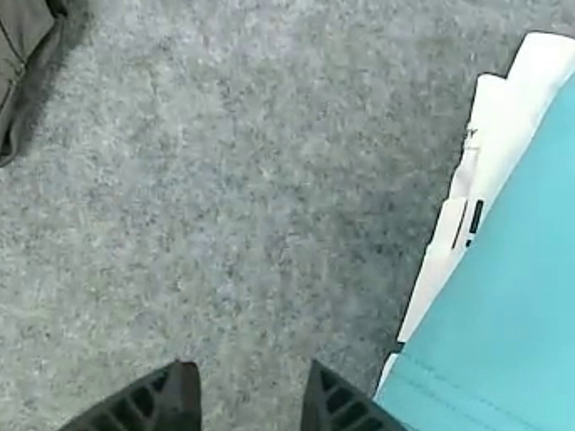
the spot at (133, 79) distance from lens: 0.26 metres
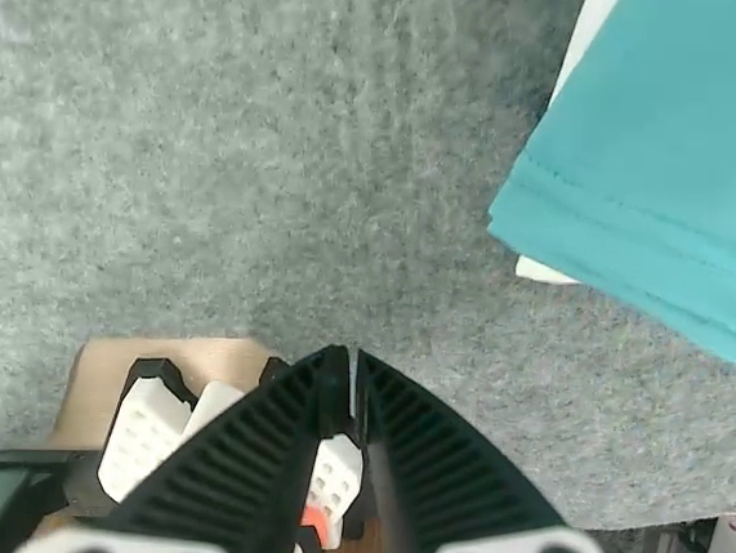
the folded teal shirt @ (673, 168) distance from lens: 0.14 metres
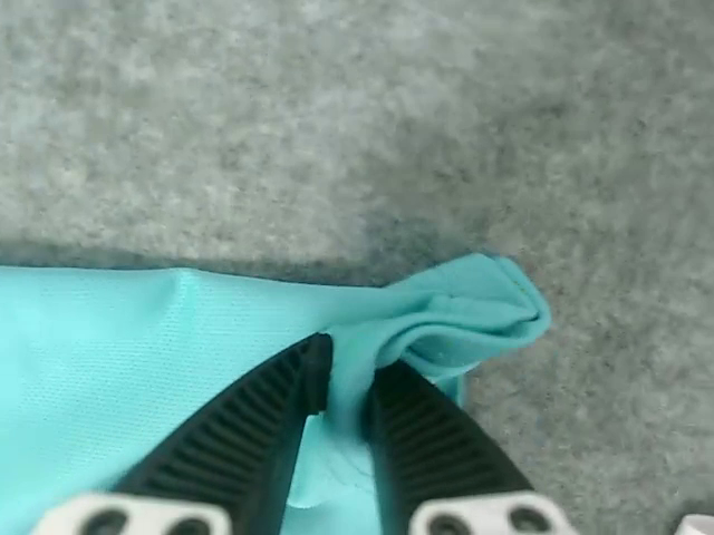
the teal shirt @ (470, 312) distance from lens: 0.13 metres
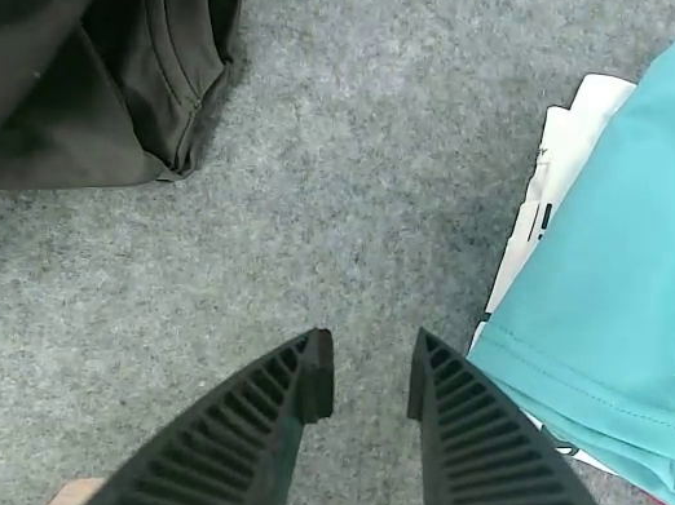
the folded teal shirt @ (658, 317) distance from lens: 0.23 metres
